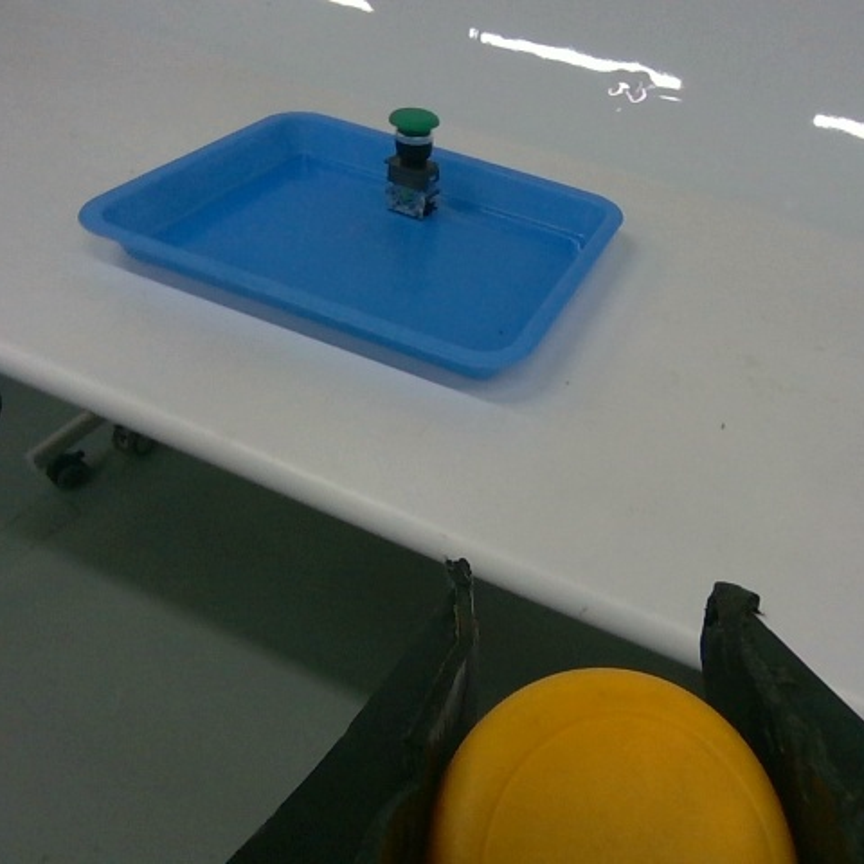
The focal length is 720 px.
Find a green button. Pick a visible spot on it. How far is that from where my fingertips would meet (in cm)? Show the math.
Where the fingertips would meet: pixel (587, 612), depth ≈ 10.1 cm
Green button: pixel (413, 121), depth ≈ 53.4 cm
Forward = object depth - fingertip depth = 53.4 - 10.1 = 43.3 cm
Right of the fingertips ≈ -9.1 cm
Down from the fingertips ≈ -26.7 cm
Total distance = sqrt(forward^2 + right^2 + down^2) = sqrt(43.3^2 + (-9.1)^2 + (-26.7)^2) = 51.7 cm
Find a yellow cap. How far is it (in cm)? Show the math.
Location: (602, 765)
Edge pixels: (449, 766), (760, 766)
Size in the image = 760 - 449 = 311 px
Actual size ≈ 3.2 cm
Distance = focal length * actual size / size in the image = 720 * 3.2 / 311 = 7.4 cm
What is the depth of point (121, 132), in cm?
63.6
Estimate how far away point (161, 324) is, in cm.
44.8
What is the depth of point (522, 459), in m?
0.406
